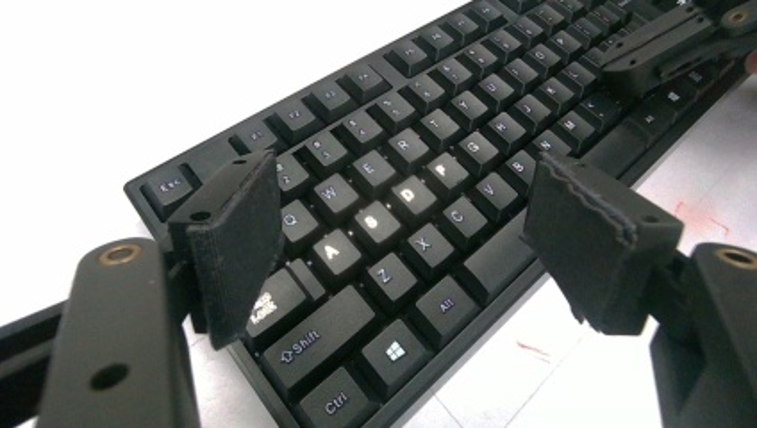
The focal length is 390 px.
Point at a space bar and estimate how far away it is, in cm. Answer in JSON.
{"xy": [502, 257], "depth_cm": 14.4}
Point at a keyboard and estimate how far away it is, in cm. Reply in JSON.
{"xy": [407, 139], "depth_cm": 16.3}
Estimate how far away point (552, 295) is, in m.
0.158
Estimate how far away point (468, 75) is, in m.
0.183
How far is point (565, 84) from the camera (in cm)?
19.3
